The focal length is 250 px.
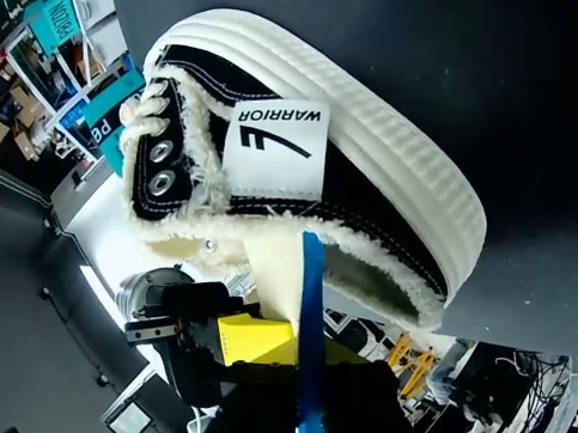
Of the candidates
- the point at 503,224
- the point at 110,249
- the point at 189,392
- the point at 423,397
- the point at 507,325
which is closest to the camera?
the point at 503,224

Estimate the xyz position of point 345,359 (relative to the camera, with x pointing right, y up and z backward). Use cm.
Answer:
(2.0, -5.1, -7.8)

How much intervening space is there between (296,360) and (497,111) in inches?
4.31

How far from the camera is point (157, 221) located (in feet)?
0.256

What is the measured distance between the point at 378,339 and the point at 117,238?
3.701 metres

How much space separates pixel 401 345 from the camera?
2601 millimetres

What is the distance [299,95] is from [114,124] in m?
0.444

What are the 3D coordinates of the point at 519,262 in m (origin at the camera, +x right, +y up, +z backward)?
(0.105, -0.018, -0.077)

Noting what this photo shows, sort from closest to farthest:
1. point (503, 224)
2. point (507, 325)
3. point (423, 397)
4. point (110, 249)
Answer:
point (503, 224) → point (507, 325) → point (423, 397) → point (110, 249)

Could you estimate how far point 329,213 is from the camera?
8.0cm

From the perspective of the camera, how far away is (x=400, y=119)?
89 mm

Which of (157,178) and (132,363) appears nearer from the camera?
(157,178)

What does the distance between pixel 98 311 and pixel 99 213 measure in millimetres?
1242

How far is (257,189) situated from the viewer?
3.33 inches

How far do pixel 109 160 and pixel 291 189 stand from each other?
421 mm

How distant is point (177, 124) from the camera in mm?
98

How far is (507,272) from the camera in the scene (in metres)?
0.086

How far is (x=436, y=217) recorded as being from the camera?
0.081m

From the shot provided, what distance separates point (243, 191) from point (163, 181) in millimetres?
33

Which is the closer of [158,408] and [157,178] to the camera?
[157,178]

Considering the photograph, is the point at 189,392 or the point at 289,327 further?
the point at 189,392

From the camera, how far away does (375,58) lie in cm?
8.0

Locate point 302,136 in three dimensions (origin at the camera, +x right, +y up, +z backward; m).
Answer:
(0.004, 0.027, -0.083)
